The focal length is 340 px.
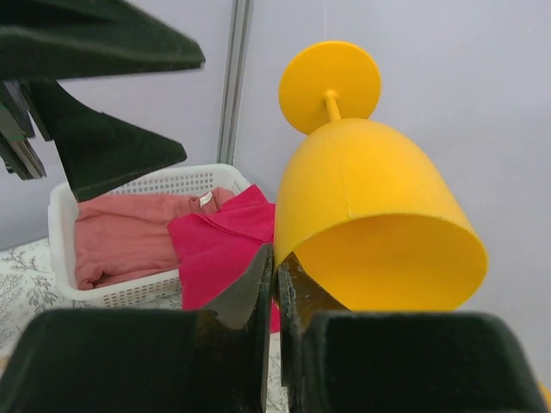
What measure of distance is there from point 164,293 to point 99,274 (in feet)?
0.35

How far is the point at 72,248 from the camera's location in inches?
20.85

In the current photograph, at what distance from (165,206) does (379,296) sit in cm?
56.0

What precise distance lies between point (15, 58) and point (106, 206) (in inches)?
21.17

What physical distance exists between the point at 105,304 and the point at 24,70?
0.45 metres

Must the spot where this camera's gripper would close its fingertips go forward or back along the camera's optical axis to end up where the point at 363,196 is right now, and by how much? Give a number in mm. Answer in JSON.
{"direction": "back", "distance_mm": 32}

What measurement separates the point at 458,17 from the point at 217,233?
1.504 ft

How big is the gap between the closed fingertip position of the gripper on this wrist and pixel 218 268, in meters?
0.38

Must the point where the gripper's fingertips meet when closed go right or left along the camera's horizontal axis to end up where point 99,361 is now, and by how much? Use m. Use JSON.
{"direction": "left", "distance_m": 0.016}

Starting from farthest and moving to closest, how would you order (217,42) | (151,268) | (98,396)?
1. (217,42)
2. (151,268)
3. (98,396)

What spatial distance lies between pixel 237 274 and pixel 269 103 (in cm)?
37.0

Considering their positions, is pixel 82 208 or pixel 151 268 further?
pixel 82 208

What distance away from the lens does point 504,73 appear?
0.39 meters

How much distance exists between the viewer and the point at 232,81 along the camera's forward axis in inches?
28.87

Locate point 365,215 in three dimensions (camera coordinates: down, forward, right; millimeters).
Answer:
(2, 110, 28)

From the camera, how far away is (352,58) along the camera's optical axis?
22.4 centimetres

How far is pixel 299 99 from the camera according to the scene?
0.796ft

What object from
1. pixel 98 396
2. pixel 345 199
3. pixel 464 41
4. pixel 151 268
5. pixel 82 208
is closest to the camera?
pixel 98 396

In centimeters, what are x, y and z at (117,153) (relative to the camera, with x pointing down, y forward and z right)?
(-3.8, 22.3, -10.7)

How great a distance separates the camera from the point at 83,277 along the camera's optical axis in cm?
47.5

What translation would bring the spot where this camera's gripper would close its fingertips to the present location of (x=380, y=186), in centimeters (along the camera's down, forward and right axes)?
(-2.7, -2.9, 3.7)

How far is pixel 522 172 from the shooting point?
40.5 cm

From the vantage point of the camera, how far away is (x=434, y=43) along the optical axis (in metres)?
0.43

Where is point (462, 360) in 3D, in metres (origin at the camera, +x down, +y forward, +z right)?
(0.014, 0.031, 0.017)

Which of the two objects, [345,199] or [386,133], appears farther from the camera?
[386,133]

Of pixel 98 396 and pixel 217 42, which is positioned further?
pixel 217 42

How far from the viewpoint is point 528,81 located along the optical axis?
373 mm
